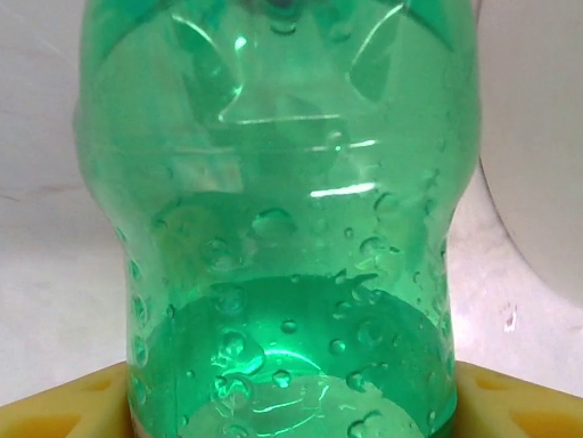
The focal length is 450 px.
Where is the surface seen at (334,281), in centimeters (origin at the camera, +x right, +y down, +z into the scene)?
(0.7, 1.0, 6.9)

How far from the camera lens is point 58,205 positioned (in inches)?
5.42

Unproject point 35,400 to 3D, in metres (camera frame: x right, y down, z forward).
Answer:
(-0.042, 0.030, 0.073)

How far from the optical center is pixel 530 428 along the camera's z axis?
0.069m

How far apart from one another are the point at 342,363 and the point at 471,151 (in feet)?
0.412

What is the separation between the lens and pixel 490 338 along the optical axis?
18.4 centimetres

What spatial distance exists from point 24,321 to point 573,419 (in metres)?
0.148

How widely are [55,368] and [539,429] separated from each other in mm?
140

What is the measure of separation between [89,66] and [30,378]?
0.101 metres

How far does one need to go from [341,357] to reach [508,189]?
0.134m

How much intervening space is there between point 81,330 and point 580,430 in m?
0.137

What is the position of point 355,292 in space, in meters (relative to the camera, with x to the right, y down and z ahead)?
(0.010, 0.011, 0.069)

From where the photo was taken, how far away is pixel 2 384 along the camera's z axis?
0.468ft

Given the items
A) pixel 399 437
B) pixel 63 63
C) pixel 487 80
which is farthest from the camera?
pixel 487 80

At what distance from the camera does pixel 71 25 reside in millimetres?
130

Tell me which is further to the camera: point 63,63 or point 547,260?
point 547,260

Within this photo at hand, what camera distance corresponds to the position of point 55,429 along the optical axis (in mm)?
70

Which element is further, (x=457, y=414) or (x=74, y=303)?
(x=74, y=303)

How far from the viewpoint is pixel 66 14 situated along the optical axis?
5.11 inches

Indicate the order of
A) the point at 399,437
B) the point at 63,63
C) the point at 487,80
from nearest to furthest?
1. the point at 399,437
2. the point at 63,63
3. the point at 487,80

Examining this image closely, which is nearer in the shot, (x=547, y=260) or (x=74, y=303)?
(x=74, y=303)

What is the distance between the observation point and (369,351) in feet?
0.219

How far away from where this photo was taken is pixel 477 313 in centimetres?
18.1
